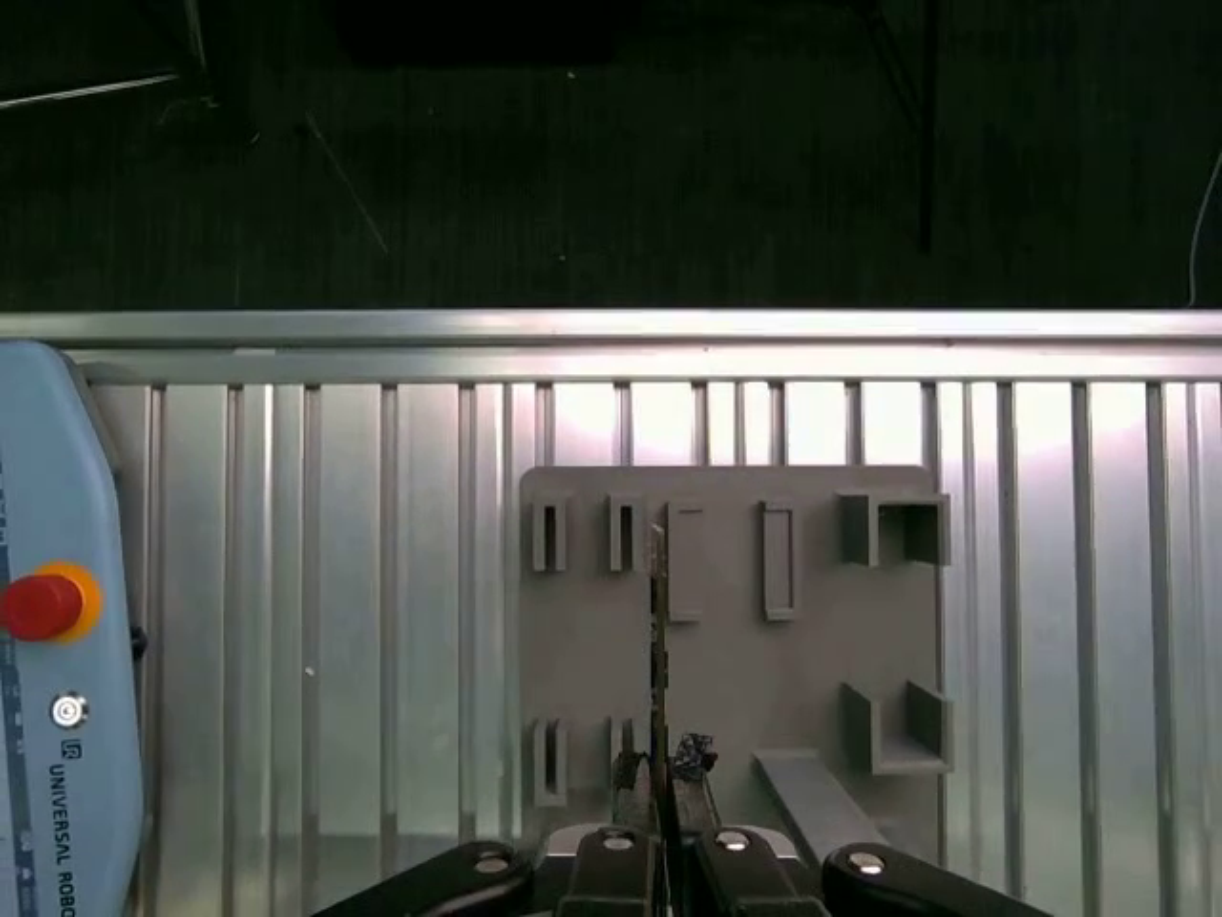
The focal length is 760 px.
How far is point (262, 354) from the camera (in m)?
0.38
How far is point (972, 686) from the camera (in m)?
0.38
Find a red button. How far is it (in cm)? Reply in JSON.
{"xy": [41, 606], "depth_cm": 32.4}
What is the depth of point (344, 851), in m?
0.38
